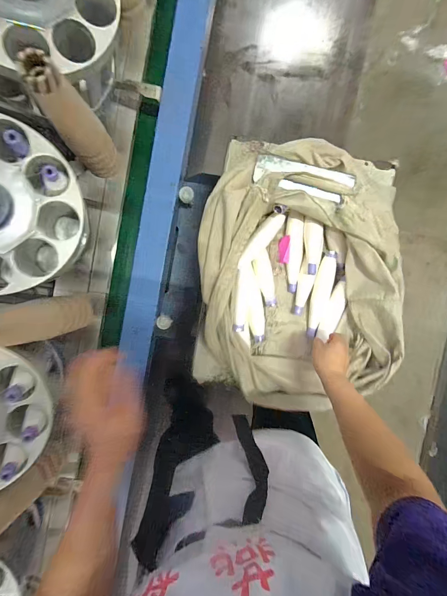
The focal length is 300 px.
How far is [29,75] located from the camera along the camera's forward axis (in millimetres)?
357

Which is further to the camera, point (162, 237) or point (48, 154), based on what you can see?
point (162, 237)

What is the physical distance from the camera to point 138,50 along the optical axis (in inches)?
40.06

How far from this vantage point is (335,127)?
1224 millimetres

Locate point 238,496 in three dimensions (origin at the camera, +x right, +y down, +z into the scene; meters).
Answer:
(0.022, 0.285, 0.427)

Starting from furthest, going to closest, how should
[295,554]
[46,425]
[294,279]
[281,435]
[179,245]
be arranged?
1. [179,245]
2. [294,279]
3. [281,435]
4. [46,425]
5. [295,554]

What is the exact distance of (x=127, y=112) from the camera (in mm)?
1021

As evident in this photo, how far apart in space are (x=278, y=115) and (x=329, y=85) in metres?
0.235

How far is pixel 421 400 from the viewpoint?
1273mm

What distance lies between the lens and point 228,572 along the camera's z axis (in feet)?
0.793

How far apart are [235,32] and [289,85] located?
0.301 meters

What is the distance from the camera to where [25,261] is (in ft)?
1.779

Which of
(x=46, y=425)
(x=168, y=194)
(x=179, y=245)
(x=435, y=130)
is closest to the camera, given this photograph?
(x=46, y=425)

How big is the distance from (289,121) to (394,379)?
117.4 centimetres

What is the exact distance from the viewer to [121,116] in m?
1.016

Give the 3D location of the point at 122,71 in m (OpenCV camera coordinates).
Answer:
(-0.343, -0.772, 1.012)

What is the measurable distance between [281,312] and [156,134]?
2.282 ft

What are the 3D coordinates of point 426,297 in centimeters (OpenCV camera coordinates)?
(88.5, -0.1, 129.7)

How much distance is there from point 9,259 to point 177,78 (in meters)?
0.822

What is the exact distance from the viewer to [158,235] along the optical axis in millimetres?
957

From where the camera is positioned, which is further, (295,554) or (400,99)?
(400,99)

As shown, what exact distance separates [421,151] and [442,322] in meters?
0.734
